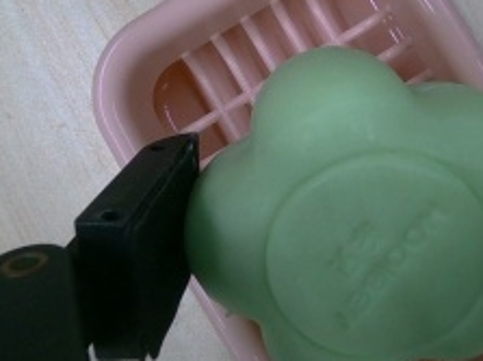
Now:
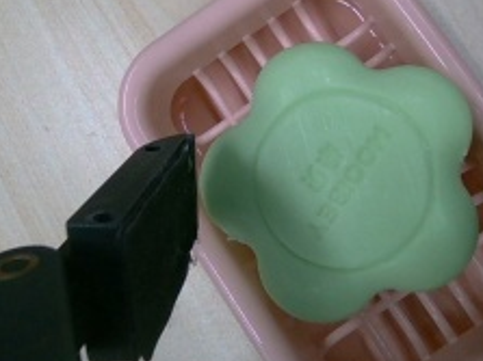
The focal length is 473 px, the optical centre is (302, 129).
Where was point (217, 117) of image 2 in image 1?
[206, 107]
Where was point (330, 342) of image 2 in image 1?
out of view
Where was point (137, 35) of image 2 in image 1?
[116, 13]
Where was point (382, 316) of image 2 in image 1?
hidden
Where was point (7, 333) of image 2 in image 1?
on the gripper
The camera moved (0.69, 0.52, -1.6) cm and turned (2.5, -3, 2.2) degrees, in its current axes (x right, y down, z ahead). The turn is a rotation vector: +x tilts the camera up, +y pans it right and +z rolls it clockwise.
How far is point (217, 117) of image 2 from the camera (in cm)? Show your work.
Same point in image 1: (206, 107)
Lens distortion: small
With the camera's turn undone = (206, 107) rotated by (-2.5, 3, -2.2) degrees = (231, 131)
Parallax in x = 231 − 217 = 14 px
Pixels from centre = 231 − 302 = -71 px
Depth = (focal length × move right − pixels from centre × move ahead) ÷ parallax = (473 × 0.69 − (-71) × (-1.6)) ÷ 14 = (326.37 − 113.6) ÷ 14 = 212.77 ÷ 14 = 15.2 cm
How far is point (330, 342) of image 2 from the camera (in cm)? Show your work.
Same point in image 1: out of view, so can't triangulate
Depth ≈ 13.3 cm
